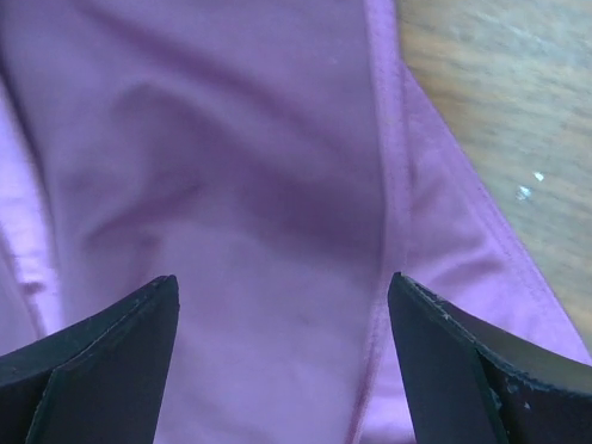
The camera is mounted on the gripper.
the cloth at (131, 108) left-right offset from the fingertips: 5.2 centimetres to the left
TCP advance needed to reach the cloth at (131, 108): 5.3 centimetres
